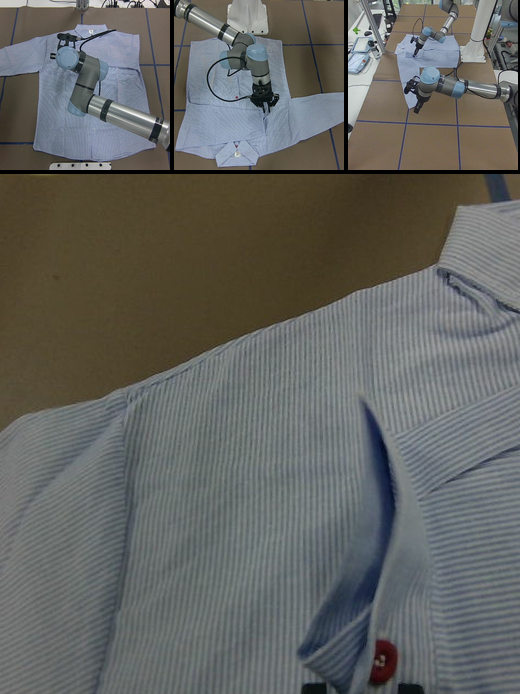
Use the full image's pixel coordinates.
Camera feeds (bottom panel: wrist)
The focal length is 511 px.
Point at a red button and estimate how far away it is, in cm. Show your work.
Pixel: (383, 659)
Edges: (381, 684), (389, 641)
Apparent size = sqrt((389 - 381)^2 + (684 - 641)^2) = 44 px
True size: about 1.4 cm
Depth = focal length * true size / apparent size = 511 * 1.4 / 44 = 16.3 cm
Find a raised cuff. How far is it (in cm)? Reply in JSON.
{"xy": [395, 539], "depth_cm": 18.2}
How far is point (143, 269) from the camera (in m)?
0.317
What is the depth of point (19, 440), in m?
0.260
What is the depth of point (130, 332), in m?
0.293
